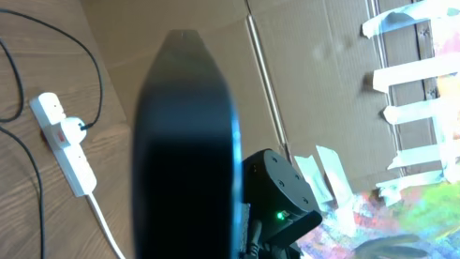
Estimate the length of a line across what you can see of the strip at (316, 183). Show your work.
Real size ~ 16.8 cm
Opposite edges: (303, 156), (326, 202)
Size in pixels = sqrt((326 - 303)**2 + (202 - 156)**2) = 51 px
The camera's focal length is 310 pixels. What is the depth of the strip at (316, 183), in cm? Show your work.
Depth = focal length * real size / size in pixels = 310 * 16.8 / 51 = 102.1 cm
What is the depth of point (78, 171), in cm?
59.3
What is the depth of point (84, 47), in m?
0.819
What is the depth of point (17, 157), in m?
0.486
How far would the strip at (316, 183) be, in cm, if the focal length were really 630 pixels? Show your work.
Depth = focal length * real size / size in pixels = 630 * 16.8 / 51 = 207.5 cm
